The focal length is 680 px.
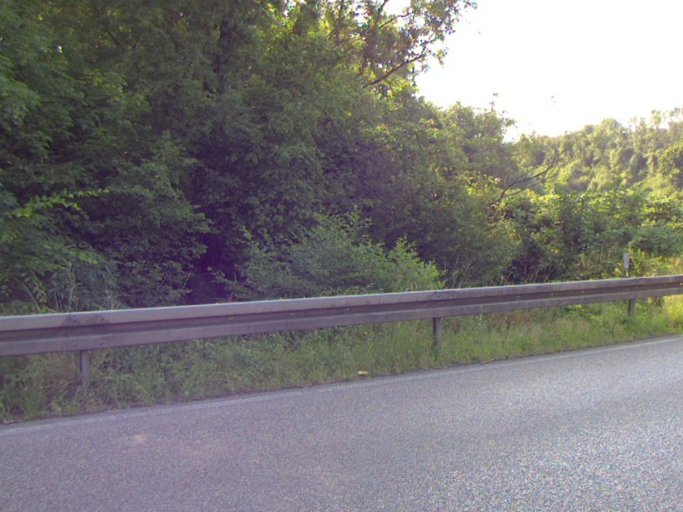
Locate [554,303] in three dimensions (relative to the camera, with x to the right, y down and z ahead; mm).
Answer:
(3240, 689, 10502)

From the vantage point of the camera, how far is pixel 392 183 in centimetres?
1673

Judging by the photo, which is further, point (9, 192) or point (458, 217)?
point (458, 217)

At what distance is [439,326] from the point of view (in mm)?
9089

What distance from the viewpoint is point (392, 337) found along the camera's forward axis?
7870 mm

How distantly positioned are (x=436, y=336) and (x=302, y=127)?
8.32 metres

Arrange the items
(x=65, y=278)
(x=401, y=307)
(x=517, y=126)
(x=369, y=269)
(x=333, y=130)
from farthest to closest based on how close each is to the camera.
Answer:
(x=517, y=126), (x=333, y=130), (x=369, y=269), (x=65, y=278), (x=401, y=307)

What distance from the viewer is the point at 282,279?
11607 millimetres

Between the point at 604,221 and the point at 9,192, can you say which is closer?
the point at 9,192

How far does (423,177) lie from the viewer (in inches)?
785

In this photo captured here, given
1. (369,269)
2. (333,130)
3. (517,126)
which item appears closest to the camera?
(369,269)

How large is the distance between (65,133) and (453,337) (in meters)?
10.5

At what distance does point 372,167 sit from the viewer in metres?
16.7

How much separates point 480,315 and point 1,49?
7517mm

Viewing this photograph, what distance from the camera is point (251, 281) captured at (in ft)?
40.0

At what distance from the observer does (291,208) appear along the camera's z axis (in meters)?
16.2

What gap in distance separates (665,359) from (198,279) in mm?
10650

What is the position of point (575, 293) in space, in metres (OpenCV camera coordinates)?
(3.20, 0.49, 9.42)

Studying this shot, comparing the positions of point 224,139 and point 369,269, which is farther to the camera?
point 224,139

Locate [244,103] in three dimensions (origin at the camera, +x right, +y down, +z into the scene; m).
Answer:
(-2.00, -3.02, 14.00)

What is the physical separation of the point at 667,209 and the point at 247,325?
25.5 metres

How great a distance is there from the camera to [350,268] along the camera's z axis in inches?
461

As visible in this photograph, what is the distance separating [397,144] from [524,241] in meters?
7.29
